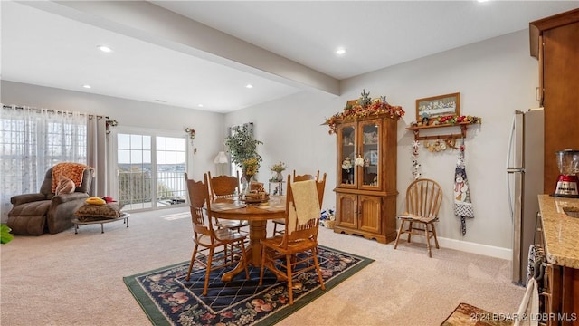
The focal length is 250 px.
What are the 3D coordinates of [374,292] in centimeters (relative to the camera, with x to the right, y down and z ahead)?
(74, 113, 220)

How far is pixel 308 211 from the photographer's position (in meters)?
2.18

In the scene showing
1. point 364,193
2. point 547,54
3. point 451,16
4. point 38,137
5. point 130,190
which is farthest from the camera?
point 130,190

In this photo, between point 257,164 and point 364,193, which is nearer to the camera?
point 257,164

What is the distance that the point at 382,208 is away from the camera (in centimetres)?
354

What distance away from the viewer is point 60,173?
4.54 meters

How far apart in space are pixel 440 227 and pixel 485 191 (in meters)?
0.73

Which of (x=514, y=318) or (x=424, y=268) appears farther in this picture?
(x=424, y=268)

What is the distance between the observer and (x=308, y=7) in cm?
244

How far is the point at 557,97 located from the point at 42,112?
7.26 meters

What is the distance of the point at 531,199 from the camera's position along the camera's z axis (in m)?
2.29

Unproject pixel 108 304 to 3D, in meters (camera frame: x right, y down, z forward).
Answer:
(-1.45, 1.13, 2.03)

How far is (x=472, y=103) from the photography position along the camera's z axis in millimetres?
3188

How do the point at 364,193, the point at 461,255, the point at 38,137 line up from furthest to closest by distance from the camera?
the point at 38,137, the point at 364,193, the point at 461,255

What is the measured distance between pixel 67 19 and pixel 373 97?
3960 millimetres

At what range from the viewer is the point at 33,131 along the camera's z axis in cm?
459

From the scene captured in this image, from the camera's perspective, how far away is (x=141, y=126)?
19.5ft

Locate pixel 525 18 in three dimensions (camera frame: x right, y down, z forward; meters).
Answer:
(2.43, -1.49, 2.62)

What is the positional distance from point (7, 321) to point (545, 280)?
322cm

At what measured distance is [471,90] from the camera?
3.19 meters

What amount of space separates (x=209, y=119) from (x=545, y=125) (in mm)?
6681

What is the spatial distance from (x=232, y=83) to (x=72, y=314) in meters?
3.85

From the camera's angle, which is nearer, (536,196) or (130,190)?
(536,196)
